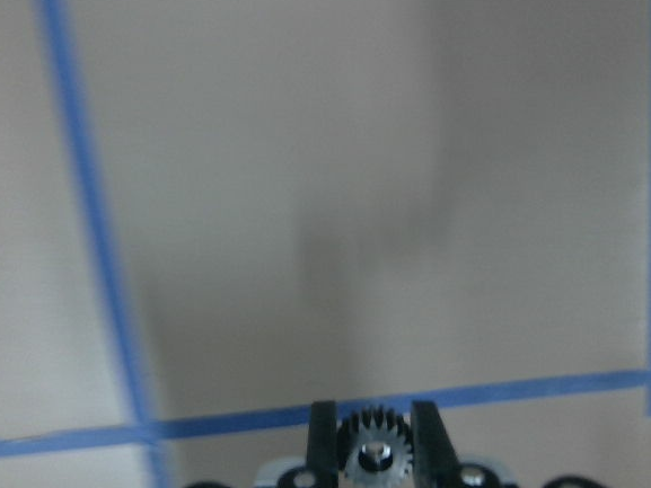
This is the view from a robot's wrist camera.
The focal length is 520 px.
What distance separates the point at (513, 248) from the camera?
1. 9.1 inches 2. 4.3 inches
1
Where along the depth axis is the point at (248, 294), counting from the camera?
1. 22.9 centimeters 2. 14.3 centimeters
1
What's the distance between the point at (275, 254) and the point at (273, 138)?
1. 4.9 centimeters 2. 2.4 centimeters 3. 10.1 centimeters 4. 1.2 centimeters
1
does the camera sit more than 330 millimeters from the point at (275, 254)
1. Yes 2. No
2
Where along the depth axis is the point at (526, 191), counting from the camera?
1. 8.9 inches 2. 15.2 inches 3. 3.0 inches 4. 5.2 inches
1
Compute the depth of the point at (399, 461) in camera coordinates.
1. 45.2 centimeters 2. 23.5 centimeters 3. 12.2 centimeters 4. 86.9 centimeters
3
